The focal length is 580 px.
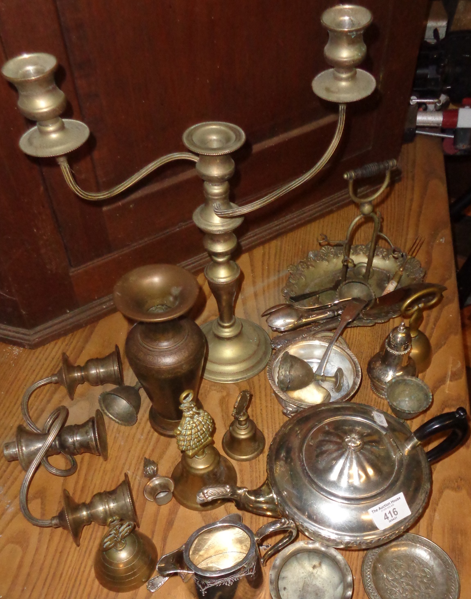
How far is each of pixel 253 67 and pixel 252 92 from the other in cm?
4

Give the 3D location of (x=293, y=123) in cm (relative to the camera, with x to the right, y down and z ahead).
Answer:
(11, -34, 113)

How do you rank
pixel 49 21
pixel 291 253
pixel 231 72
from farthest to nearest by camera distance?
pixel 291 253 → pixel 231 72 → pixel 49 21

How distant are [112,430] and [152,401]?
0.10 metres

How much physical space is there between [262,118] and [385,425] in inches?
23.5

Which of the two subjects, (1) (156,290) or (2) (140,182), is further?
(2) (140,182)

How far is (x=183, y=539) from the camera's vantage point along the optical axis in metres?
0.80

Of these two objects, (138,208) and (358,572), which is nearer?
(358,572)

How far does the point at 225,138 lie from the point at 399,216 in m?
0.62

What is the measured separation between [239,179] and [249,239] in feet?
0.45

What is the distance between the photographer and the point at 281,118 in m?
1.10

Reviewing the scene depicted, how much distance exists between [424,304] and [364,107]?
45 centimetres

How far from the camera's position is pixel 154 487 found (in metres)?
0.84

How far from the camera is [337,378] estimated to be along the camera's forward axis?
953mm

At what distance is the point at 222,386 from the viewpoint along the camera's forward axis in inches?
39.2

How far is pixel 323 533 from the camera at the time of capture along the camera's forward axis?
691 millimetres

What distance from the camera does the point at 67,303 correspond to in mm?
1042

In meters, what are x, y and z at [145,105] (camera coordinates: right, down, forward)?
(-0.14, -0.30, 0.91)

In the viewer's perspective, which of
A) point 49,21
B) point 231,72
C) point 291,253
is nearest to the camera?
point 49,21

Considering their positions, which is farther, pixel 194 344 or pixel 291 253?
pixel 291 253

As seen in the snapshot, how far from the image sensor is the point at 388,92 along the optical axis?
3.91 feet

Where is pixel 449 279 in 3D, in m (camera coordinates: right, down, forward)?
(0.41, -0.04, 1.13)

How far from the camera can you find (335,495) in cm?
71
